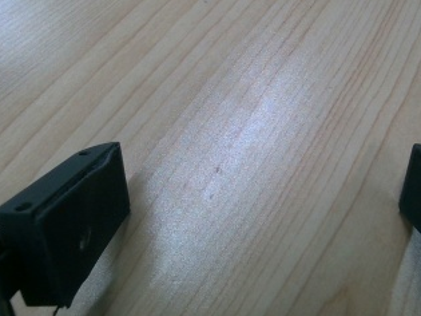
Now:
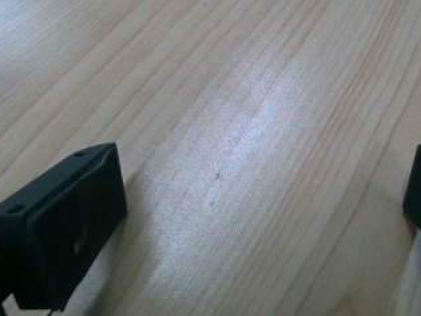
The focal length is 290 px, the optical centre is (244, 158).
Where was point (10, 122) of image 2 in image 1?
[13, 116]
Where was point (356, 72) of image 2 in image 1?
[354, 69]
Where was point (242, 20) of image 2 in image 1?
[242, 18]
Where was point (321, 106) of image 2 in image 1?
[319, 102]
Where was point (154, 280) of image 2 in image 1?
[154, 271]
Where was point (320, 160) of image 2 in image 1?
[318, 154]
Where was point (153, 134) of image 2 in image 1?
[154, 128]
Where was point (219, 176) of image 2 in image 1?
[219, 169]
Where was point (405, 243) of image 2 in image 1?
[402, 235]
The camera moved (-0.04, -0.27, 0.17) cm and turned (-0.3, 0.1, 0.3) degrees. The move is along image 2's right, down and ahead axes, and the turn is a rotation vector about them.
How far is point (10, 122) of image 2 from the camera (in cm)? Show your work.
In image 1: (13, 116)
Lens distortion: small
Without the rotation = (13, 116) rotated by (0.3, -0.1, -0.3) degrees = (12, 116)
Parallax in y = 116 - 122 = -6 px, too small to triangulate
Estimated depth ~ 10.7 cm
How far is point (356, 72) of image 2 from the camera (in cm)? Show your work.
In image 1: (354, 69)
Lens distortion: small
Without the rotation = (354, 69) rotated by (0.3, -0.1, -0.3) degrees = (353, 67)
Parallax in y = 67 - 72 = -5 px, too small to triangulate
Estimated depth ~ 11.7 cm
